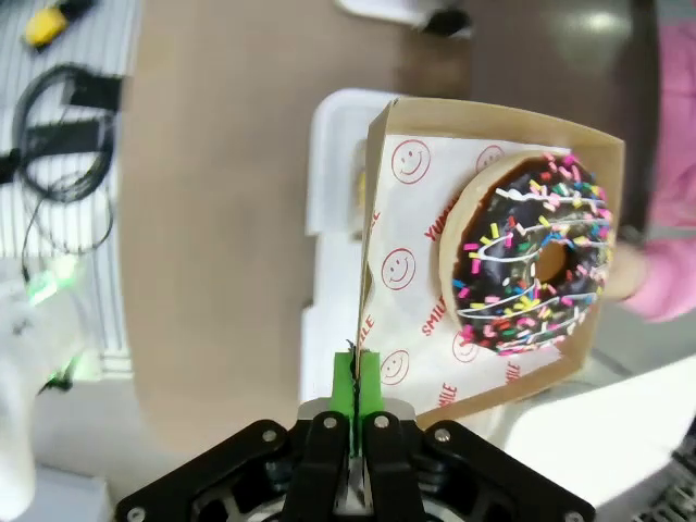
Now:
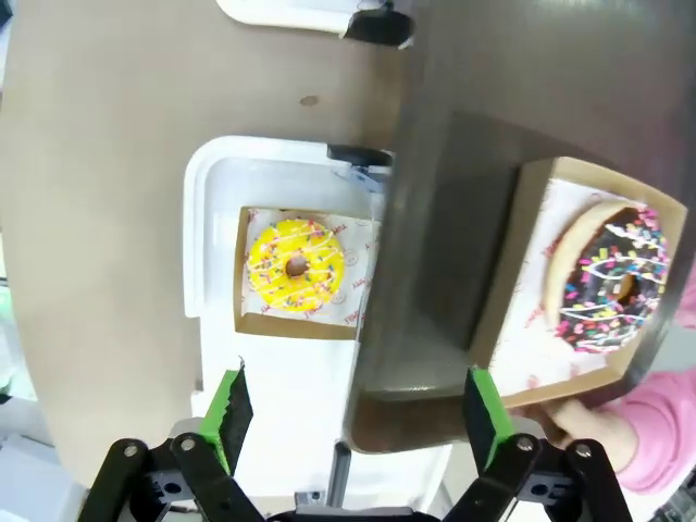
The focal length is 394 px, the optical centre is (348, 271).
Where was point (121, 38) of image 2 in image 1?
[249, 18]
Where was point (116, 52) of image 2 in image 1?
[246, 29]
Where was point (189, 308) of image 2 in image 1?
[315, 224]
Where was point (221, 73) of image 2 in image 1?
[332, 49]
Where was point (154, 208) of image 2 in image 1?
[281, 148]
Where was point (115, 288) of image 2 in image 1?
[240, 219]
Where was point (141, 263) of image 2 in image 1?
[267, 194]
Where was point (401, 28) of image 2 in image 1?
[458, 22]
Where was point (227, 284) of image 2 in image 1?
[341, 206]
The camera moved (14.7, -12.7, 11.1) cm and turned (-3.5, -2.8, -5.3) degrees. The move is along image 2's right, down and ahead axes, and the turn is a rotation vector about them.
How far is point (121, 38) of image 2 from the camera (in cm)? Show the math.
Match in image 1: (249, 18)
Lens distortion: too large to triangulate
Depth ≈ 28.9 cm
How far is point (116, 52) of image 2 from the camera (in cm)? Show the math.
Match in image 1: (246, 29)
Lens distortion: too large to triangulate
Depth ≈ 29.3 cm
